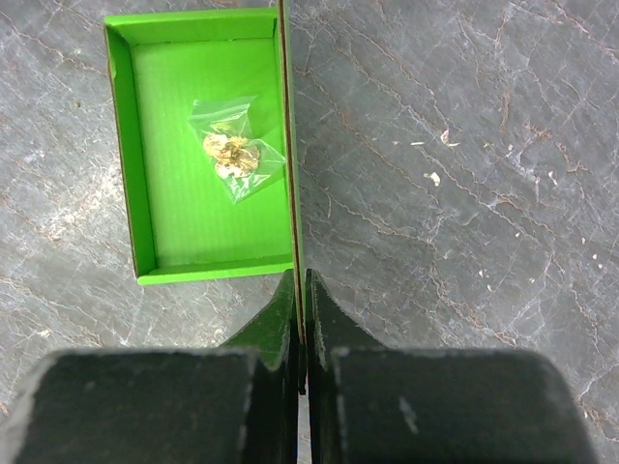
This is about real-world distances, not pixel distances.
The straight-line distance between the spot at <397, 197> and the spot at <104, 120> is 17 cm.
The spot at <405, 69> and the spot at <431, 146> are 5 cm apart.
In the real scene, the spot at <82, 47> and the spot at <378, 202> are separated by 18 cm, point to point.
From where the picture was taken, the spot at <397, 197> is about 22 cm away.
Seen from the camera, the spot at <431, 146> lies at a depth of 22 cm.
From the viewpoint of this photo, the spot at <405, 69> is 22 cm away.
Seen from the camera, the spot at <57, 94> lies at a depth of 20 cm.
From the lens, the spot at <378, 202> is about 22 cm away.
